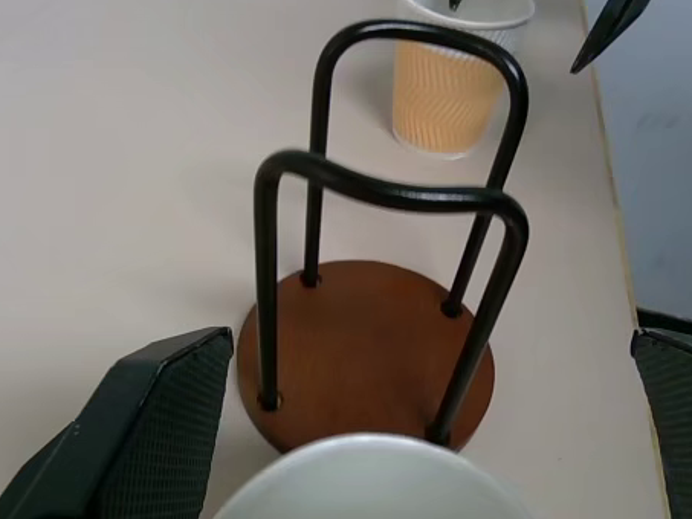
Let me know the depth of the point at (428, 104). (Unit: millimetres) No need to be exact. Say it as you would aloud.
three hundred thirty-one millimetres

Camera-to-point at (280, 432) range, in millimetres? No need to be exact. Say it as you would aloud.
two hundred fifteen millimetres

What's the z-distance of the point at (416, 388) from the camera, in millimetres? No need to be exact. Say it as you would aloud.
two hundred thirty-two millimetres

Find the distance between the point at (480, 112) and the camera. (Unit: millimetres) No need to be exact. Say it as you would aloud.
three hundred thirty-five millimetres

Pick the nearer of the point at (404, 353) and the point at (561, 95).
the point at (404, 353)

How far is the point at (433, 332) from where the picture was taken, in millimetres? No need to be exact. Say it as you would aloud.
two hundred fifty-three millimetres

